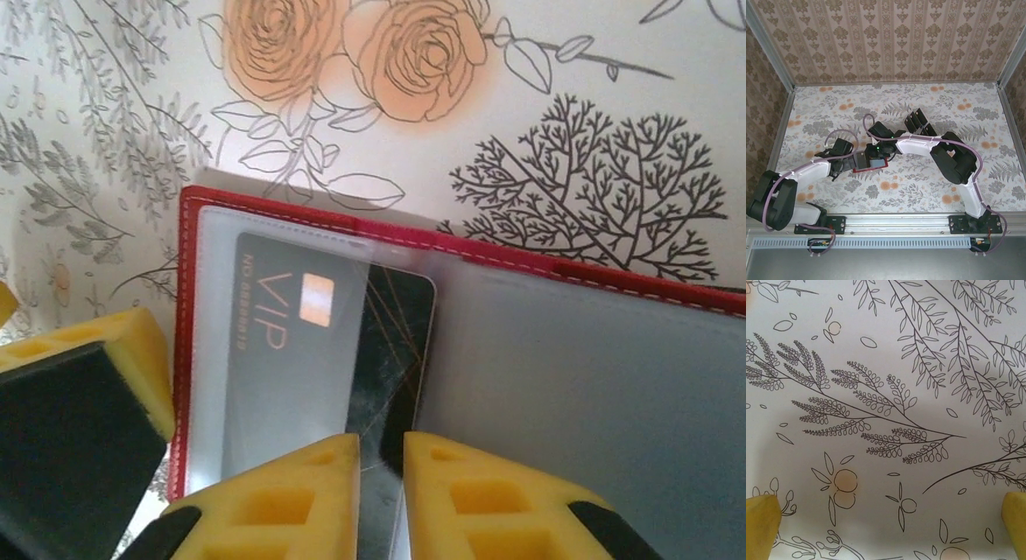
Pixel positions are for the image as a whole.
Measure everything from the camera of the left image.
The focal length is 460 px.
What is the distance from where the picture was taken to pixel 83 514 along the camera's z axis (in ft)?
0.335

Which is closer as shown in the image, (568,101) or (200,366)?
(568,101)

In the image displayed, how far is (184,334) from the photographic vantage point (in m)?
0.137

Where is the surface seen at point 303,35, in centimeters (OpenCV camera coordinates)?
(-1.7, -5.8, 10.7)

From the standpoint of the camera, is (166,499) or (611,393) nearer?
(611,393)

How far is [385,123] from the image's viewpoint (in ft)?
0.325

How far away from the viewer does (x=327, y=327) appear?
109mm

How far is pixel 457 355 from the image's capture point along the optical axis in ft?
0.305

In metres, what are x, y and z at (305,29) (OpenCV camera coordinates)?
(-0.017, -0.059, 0.107)

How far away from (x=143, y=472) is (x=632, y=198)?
0.129 metres

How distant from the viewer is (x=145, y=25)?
0.136 meters

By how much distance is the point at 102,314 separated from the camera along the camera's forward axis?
169mm

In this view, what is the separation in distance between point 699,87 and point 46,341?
14.6cm

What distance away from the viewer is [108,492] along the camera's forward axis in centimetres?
10.8

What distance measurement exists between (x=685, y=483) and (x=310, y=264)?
0.278 feet

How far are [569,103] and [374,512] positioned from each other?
9.8cm
